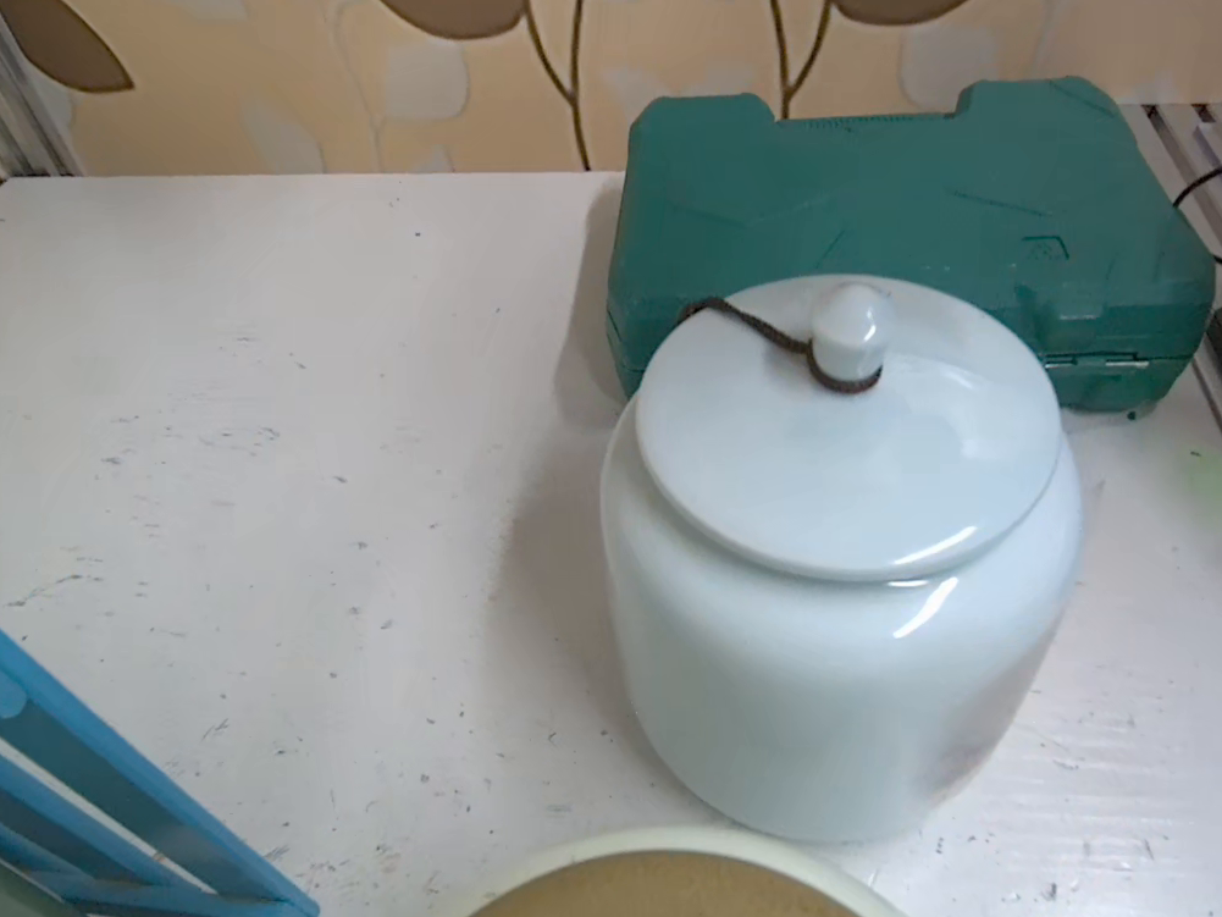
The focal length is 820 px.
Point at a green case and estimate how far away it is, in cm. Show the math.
Location: (1004, 202)
Opposite edges: (617, 228), (1204, 248)
Size in the image = √((1204 - 617)² + (248 - 228)²) = 587 px
Actual size ≈ 23.8 cm
Depth = focal length · actual size / size in the image = 820 · 23.8 / 587 = 33.2 cm
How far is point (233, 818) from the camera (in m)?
0.261
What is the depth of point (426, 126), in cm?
57.3
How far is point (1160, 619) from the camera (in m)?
0.286
